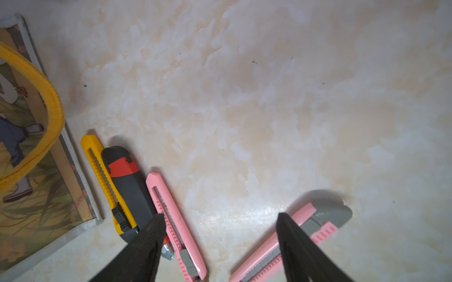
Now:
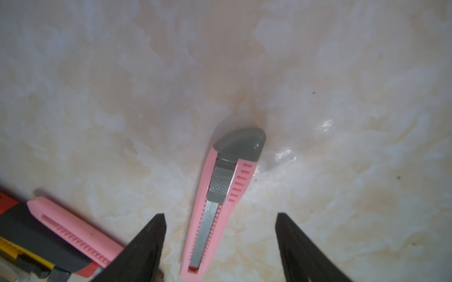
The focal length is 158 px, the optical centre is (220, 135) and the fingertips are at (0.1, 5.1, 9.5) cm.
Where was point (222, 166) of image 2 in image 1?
[314, 220]
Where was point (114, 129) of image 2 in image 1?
[240, 158]
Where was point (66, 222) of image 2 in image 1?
[167, 200]
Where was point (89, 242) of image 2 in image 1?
[177, 223]
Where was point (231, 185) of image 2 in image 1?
[313, 235]
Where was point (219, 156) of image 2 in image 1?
[315, 212]
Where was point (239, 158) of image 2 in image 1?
[329, 221]
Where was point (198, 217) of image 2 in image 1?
[270, 246]
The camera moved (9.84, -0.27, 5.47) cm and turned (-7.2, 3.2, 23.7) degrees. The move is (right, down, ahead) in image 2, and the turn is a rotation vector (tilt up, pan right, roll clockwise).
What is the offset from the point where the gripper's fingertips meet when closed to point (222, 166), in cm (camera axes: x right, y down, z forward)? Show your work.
Match in image 1: (314, 220)
Lens distortion: small
With the camera's turn undone = (314, 220) rotated by (7.2, -3.2, -23.7) degrees = (319, 155)
Parallax in x = 319 - 222 = 97 px
Pixels from centre = 319 - 220 = 99 px
Depth = (focal length · move right - pixels from centre · move ahead) / parallax = (158 · 9.84 - 99 · 5.47) / 97 = (1554.72 - 541.53) / 97 = 1013.19 / 97 = 10.4 cm
Right of the camera = (x - centre x) · depth / focal length = (222 - 220) · 10.4 / 158 = 0.1 cm
Down from the camera = (y - centre y) · depth / focal length = (166 - 135) · 10.4 / 158 = 2.0 cm
From the fingertips = (right, down, depth) - fingertips = (0.1, 2.0, 10.4) - (0.1, 5.1, 9.5) = (0.0, -3.1, 0.9) cm
Is that point where the fingertips would close? no
